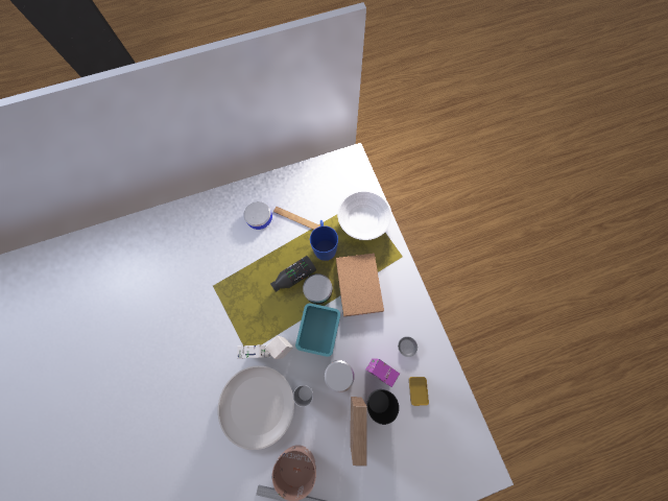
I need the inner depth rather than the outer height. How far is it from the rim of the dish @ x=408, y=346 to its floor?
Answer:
1.2 cm.
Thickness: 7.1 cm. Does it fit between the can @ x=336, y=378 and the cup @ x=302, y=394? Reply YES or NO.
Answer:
NO.
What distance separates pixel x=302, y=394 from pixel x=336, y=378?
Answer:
14.9 cm.
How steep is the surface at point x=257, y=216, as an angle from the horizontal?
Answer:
0°.
